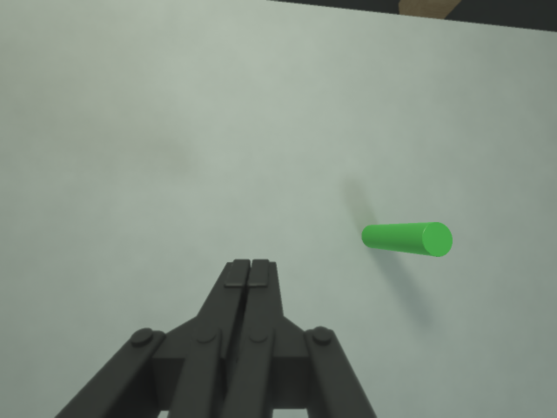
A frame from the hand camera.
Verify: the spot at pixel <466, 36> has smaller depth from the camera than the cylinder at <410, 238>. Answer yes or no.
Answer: No.
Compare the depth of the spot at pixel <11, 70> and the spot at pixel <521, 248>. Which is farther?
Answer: The spot at pixel <521, 248>.
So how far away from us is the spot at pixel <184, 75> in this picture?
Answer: 24.1 centimeters.
